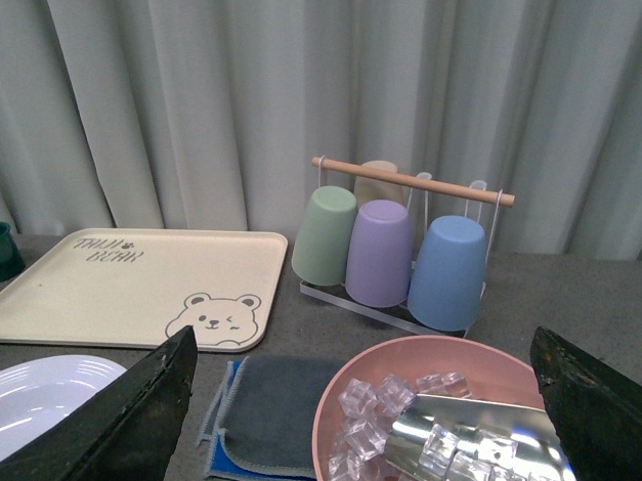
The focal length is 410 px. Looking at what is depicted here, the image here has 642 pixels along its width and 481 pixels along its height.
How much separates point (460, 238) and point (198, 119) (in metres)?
0.402

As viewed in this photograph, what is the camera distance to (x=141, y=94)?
1.970 feet

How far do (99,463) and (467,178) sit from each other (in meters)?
0.645

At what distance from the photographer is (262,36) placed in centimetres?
53.6

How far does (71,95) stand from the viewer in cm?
59.0

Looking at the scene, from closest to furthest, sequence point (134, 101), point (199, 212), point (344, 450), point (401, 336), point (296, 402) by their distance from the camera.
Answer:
1. point (344, 450)
2. point (296, 402)
3. point (401, 336)
4. point (134, 101)
5. point (199, 212)

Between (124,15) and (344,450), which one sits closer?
(344,450)

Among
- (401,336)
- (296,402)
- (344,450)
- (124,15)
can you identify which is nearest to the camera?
(344,450)

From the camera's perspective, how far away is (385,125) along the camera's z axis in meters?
0.600

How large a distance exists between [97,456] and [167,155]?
63.7cm

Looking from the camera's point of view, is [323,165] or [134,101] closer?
[323,165]

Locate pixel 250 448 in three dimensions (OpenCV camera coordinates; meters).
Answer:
(-0.063, 0.185, 0.358)

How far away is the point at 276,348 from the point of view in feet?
1.591

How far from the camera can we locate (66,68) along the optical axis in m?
0.575

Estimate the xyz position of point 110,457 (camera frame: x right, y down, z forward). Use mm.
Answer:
(-34, 35, 65)

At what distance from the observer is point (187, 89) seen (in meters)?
0.557

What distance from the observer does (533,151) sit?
0.632m

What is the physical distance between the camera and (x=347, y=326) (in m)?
0.518

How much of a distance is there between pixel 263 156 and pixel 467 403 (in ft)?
1.519

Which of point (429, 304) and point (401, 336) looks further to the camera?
point (401, 336)

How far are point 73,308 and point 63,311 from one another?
1.1 centimetres

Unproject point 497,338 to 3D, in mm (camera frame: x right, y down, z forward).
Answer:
(218, 121, 500)

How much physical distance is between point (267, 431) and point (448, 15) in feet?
1.802
